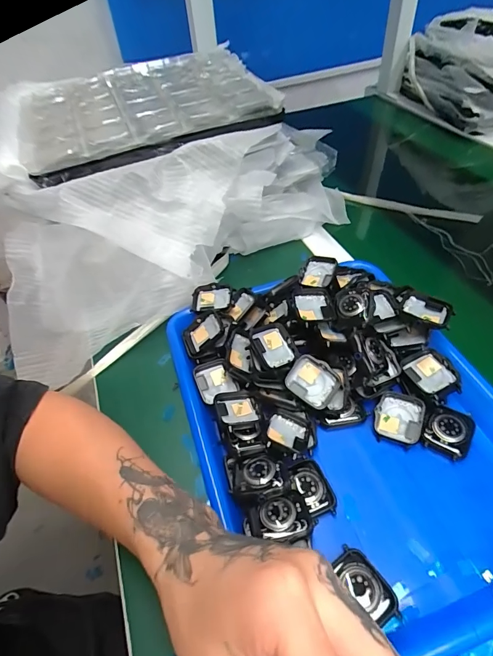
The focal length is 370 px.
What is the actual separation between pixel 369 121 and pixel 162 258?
75.5 cm

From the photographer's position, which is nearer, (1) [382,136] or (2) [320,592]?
(2) [320,592]

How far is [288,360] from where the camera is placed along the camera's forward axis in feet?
1.11

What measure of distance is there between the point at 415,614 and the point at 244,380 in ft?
0.67

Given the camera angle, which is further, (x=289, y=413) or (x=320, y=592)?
(x=289, y=413)

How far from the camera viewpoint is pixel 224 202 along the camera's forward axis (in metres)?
0.41

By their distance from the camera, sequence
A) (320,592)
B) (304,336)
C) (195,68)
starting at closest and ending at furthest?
(320,592), (304,336), (195,68)

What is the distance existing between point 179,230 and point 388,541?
1.096ft

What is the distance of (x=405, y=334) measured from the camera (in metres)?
0.35

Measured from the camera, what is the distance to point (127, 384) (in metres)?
0.41

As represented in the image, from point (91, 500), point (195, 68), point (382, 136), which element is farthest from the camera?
point (382, 136)

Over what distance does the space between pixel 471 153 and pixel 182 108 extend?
1.835 ft

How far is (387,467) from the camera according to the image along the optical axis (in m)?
0.31

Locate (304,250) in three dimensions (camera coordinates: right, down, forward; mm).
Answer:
(81, -109, 522)

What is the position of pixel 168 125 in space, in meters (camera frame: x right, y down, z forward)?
(-0.086, -0.224, 0.411)

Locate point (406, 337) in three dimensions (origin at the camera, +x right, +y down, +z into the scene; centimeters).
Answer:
(15.2, 0.9, 35.5)

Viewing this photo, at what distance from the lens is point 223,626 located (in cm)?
15.6

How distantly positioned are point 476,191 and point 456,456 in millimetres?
660

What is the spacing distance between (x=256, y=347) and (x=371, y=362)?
0.10 m

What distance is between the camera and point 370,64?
4.480 ft

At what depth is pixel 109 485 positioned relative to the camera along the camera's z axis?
239mm

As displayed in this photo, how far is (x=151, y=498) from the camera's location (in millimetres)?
227
